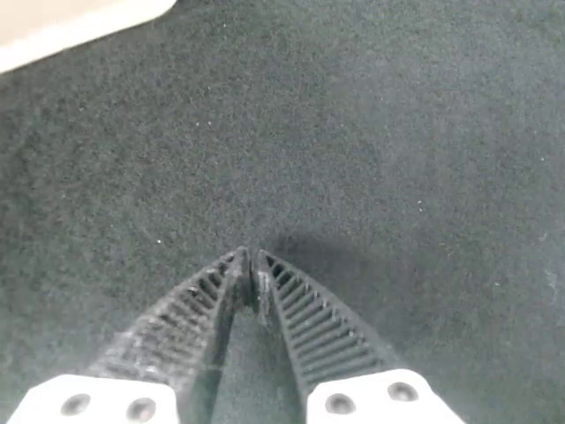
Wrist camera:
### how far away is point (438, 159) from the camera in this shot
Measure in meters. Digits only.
0.15

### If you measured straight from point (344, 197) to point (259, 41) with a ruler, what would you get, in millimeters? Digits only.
66

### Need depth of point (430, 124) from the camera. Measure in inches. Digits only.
6

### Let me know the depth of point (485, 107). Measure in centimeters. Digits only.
16

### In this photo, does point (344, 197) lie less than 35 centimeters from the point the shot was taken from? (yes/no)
yes

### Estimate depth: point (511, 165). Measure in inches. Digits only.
6

